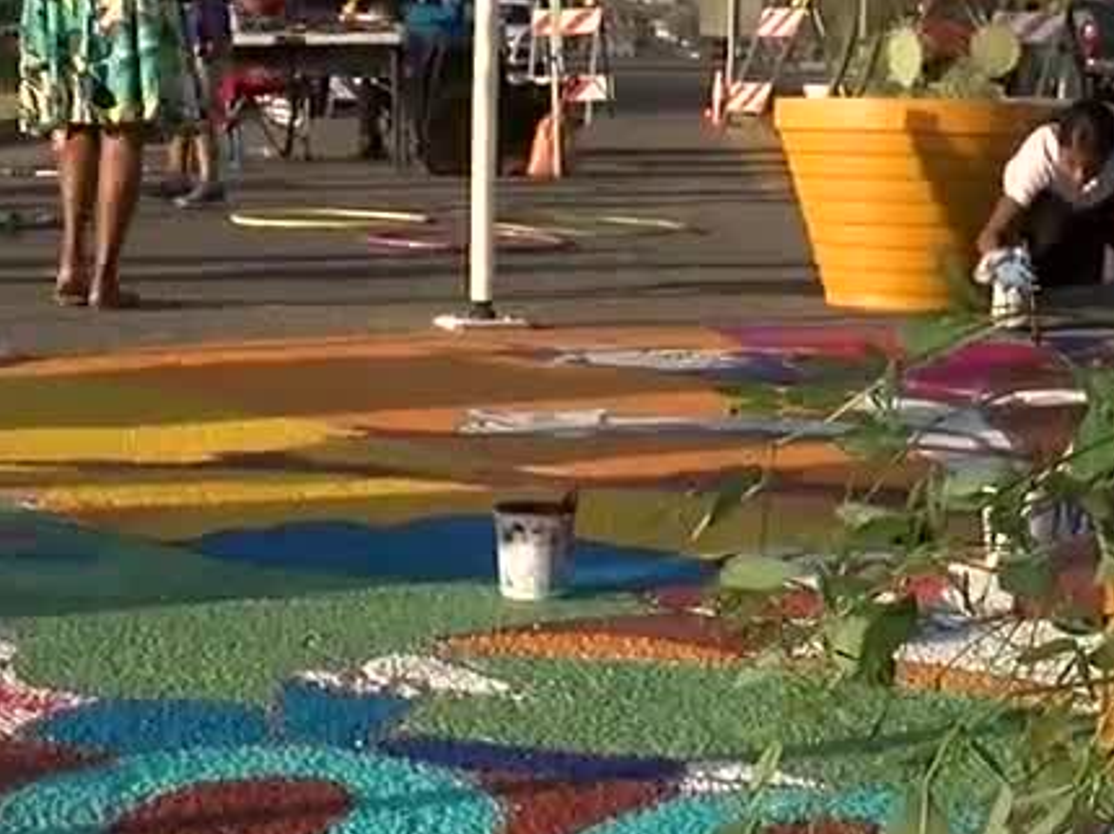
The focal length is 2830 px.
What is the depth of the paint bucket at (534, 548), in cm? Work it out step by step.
Endpoints: (534, 494), (534, 603)
Physical size ≈ 18.6 cm
Size in the image = 603 − 494 = 109 px
Distance = focal length × physical size / size in the image = 2830 × 18.6 / 109 = 482.9 cm
